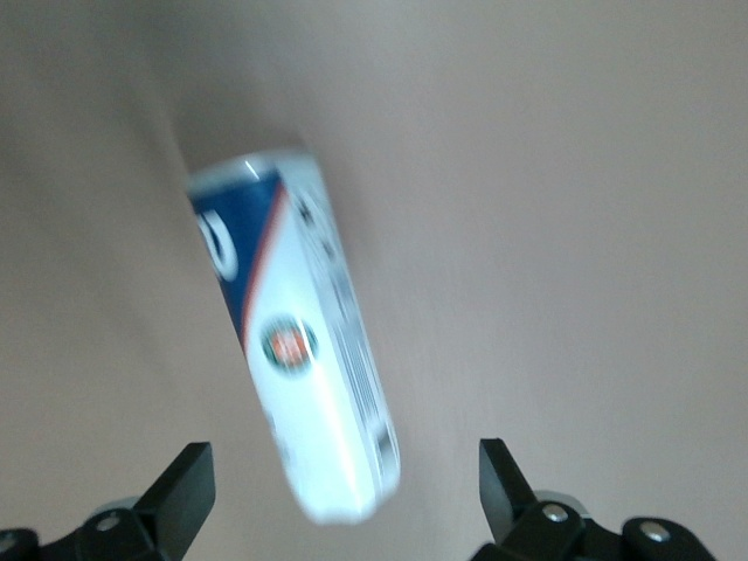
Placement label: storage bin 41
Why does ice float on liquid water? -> Ice floats because it is less dense than liquid water.
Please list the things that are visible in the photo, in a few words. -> A can, two gripper fingers, a plain surface
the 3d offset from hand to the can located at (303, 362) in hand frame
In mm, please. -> left by 23, up by 16, forward by 52
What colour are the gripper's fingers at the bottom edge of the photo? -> The gripper's fingers are black.
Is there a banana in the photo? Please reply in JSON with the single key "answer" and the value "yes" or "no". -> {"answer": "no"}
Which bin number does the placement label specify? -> Bin 41
